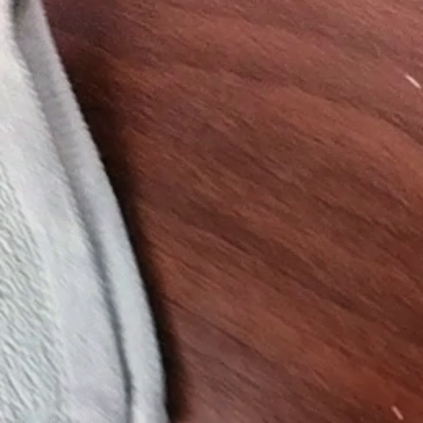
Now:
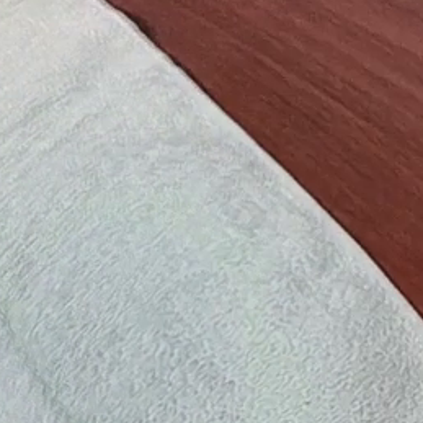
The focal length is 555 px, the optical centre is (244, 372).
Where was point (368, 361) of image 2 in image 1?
out of view
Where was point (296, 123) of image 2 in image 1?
out of view
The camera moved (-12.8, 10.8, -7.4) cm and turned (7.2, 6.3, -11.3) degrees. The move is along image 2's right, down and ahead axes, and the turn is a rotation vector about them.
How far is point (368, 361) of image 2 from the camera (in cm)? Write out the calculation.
Match in image 1: out of view, so can't triangulate
Depth by eye ≈ 19.4 cm
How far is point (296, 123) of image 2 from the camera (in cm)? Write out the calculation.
Match in image 1: out of view, so can't triangulate
Depth by eye ≈ 21.1 cm
